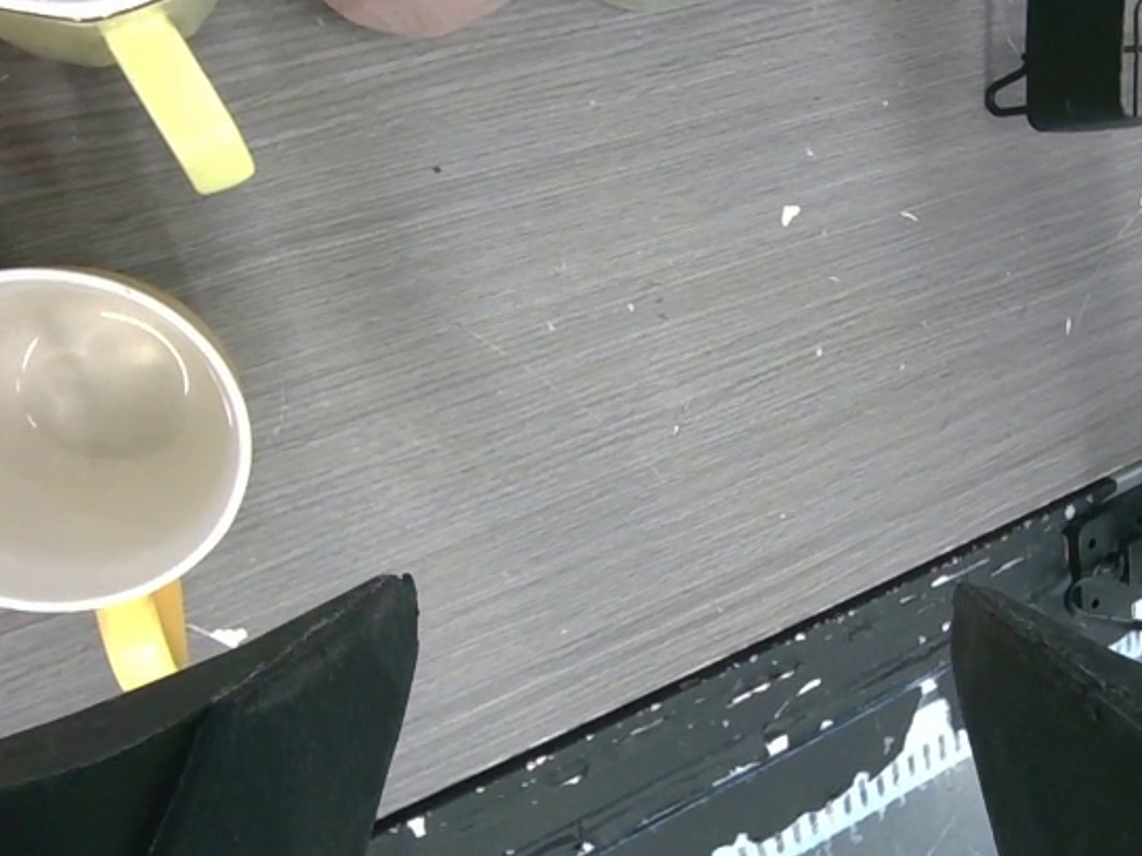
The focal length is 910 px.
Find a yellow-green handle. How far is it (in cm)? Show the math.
Position in the image: (150, 49)
Edge pixels: (152, 115), (209, 80)
Size in pixels = sqrt((209 - 152)**2 + (115 - 80)**2) = 67 px
Real size ~ 1.5 cm
Distance from the camera = focal length * real size / size in pixels = 910 * 1.5 / 67 = 20.4 cm
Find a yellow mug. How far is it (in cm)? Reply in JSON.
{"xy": [38, 405], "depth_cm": 28.3}
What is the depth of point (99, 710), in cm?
8.9
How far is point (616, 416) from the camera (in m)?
0.379
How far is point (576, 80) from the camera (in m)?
0.338
